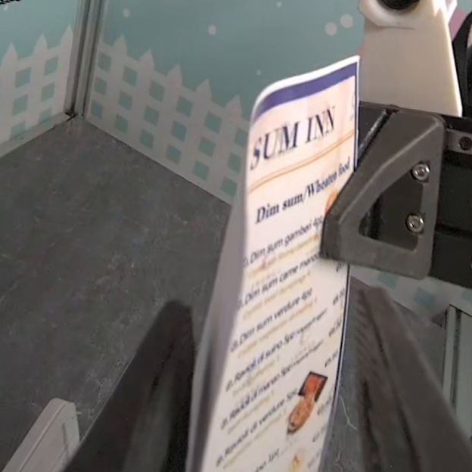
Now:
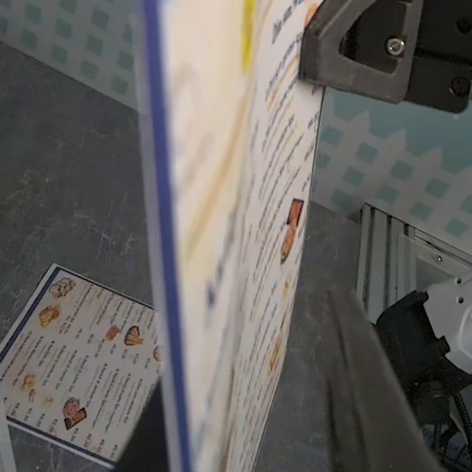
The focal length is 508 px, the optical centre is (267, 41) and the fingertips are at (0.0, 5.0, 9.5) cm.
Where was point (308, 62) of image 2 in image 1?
[329, 244]
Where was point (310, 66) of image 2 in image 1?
[331, 247]
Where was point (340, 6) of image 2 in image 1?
[359, 191]
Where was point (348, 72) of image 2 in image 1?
[369, 251]
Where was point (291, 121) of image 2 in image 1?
[308, 294]
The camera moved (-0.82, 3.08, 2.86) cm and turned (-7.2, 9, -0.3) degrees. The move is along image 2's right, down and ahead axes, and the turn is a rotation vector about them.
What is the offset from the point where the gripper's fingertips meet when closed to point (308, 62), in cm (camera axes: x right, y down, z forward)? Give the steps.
In image 1: (329, 244)
Lens distortion: small, but non-square pixels can throw off triangulation
Estimated depth ≈ 15.3 cm
Right of the camera = (x - centre x) × depth / focal length = (308 - 267) × 15.3 / 508 = 1.2 cm
Down from the camera = (y - centre y) × depth / focal length = (62 - 41) × 15.3 / 508 = 0.6 cm
Offset = (right, down, depth) - fingertips = (1.2, 0.6, 15.3) - (0.0, 5.0, 9.5) = (1.2, -4.4, 5.8) cm
Between the fingers? no
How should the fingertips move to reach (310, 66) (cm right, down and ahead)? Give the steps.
In image 1: (331, 247)
Lens distortion: small, but non-square pixels can throw off triangulation
Estimated depth ≈ 15.3 cm
Right of the camera = (x - centre x) × depth / focal length = (310 - 267) × 15.3 / 508 = 1.3 cm
Down from the camera = (y - centre y) × depth / focal length = (66 - 41) × 15.3 / 508 = 0.8 cm
Offset = (right, down, depth) - fingertips = (1.3, 0.8, 15.3) - (0.0, 5.0, 9.5) = (1.3, -4.2, 5.8) cm
Between the fingers? no
